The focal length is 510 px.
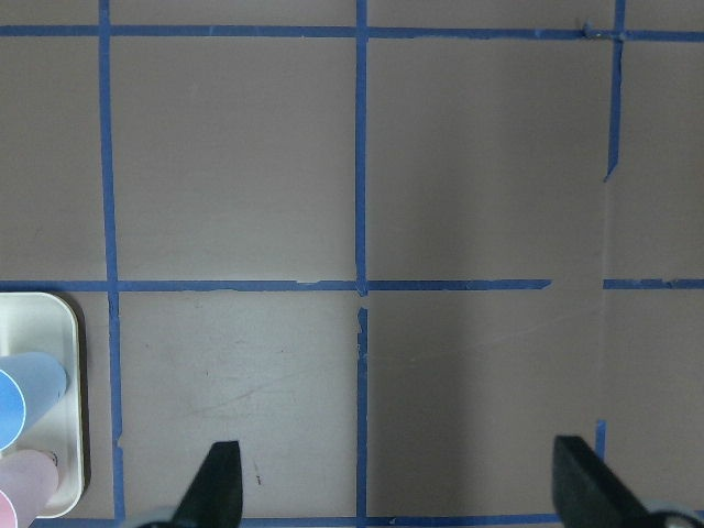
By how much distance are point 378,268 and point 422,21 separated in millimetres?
237

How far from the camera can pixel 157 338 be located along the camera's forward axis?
495 mm

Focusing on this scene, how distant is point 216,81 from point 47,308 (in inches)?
10.58

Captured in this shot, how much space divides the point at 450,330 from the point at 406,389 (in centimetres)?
7.3

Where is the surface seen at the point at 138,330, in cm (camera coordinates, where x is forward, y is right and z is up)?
(49.4, -21.0, -6.2)

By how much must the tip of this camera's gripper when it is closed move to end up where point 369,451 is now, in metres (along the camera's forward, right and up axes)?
(0.347, 0.001, -0.127)

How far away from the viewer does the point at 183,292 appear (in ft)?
1.616

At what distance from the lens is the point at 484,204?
0.492 m

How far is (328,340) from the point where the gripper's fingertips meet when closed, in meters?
0.341

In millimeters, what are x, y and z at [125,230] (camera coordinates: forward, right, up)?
(487, -219, 34)

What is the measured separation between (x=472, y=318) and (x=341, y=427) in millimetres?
168

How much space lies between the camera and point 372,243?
49.3 cm

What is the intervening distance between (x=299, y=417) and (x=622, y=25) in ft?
1.600

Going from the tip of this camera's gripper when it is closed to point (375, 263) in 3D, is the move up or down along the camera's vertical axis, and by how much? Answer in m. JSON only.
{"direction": "up", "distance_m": 0.060}

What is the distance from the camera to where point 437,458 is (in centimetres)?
50.9

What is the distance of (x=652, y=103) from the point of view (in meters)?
0.489

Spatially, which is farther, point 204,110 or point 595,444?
point 595,444

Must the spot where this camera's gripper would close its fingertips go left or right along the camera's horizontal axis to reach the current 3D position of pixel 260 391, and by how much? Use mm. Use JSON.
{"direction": "left", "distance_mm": 106}

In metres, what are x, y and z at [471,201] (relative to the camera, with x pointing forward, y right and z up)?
(0.492, 0.112, 0.062)

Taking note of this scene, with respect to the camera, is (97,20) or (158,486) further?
(158,486)

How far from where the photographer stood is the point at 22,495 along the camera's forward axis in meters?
0.435

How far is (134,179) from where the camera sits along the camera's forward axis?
0.484 metres

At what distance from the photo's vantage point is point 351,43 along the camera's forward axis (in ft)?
1.571

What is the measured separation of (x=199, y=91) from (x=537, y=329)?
397 mm
